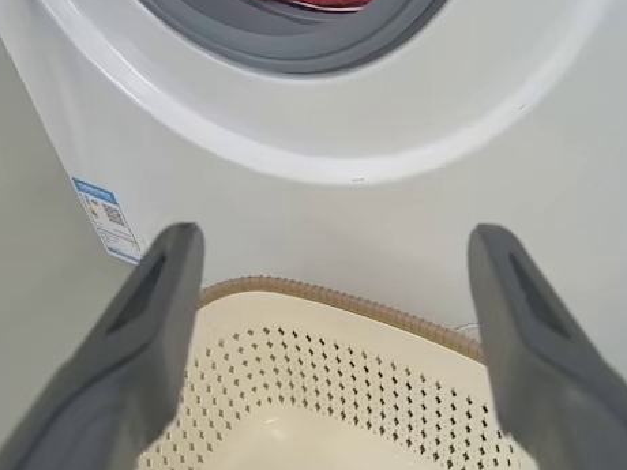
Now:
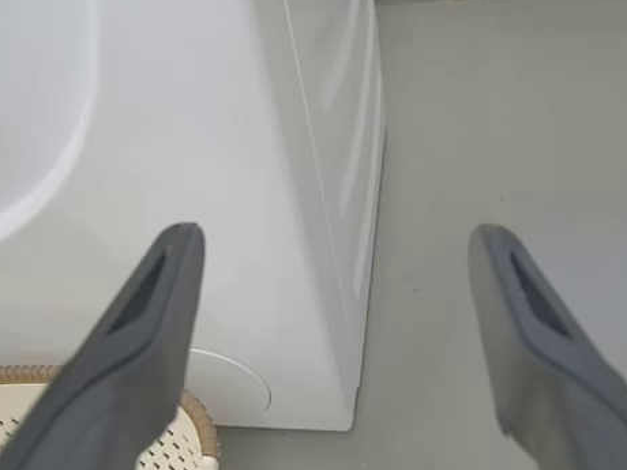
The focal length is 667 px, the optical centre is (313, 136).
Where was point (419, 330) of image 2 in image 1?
out of view
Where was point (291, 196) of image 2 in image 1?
out of view
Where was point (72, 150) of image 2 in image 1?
[515, 112]
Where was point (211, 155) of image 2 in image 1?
out of view
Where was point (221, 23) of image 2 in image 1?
out of view
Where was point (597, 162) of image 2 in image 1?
out of view
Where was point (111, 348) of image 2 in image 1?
on the gripper
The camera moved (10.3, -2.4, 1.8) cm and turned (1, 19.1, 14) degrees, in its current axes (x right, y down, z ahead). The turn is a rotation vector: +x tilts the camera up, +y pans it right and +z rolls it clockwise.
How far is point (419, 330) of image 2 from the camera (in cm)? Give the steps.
Match in image 1: out of view, so can't triangulate
Depth ~ 54.5 cm
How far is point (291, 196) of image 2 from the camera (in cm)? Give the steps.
Match in image 1: out of view, so can't triangulate
Depth ~ 33.2 cm
